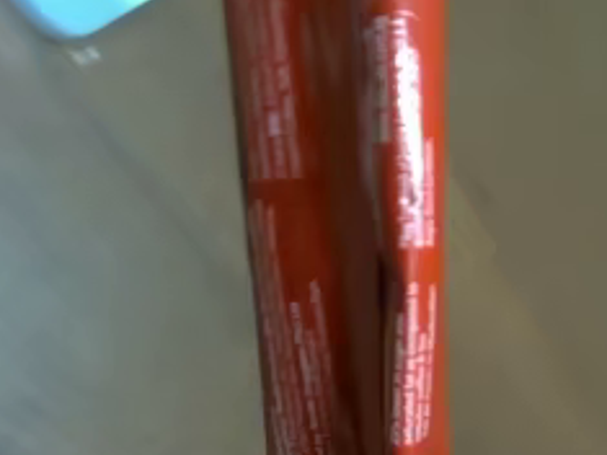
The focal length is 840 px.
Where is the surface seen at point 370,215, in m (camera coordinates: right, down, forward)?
(0.007, -0.001, 0.088)

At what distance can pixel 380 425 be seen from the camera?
89 mm

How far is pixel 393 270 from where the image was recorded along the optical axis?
8.8cm

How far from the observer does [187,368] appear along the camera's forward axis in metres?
0.344

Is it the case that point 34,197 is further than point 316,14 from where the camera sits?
Yes

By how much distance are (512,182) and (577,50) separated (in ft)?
0.293

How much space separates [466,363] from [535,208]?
0.092 metres

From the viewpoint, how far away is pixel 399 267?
0.088 meters

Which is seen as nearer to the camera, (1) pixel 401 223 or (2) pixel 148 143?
(1) pixel 401 223

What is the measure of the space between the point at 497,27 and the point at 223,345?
0.638 feet

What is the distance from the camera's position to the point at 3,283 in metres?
0.305

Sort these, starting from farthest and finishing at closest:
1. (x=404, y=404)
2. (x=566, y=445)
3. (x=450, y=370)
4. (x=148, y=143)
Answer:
(x=566, y=445) → (x=450, y=370) → (x=148, y=143) → (x=404, y=404)

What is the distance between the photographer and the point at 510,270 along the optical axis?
478mm

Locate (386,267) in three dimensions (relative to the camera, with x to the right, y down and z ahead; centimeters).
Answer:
(0.9, 0.4, 8.8)

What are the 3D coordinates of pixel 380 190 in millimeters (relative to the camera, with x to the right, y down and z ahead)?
(8, -4, 88)

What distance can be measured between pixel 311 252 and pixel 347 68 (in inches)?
0.79

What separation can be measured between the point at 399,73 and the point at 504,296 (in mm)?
405

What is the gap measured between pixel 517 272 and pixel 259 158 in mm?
405

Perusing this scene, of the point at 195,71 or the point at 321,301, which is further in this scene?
the point at 195,71

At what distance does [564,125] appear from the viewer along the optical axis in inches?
15.87

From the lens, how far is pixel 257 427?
360mm

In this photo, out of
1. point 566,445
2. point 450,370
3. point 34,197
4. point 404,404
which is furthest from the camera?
point 566,445

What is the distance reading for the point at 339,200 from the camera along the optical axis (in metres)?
0.090
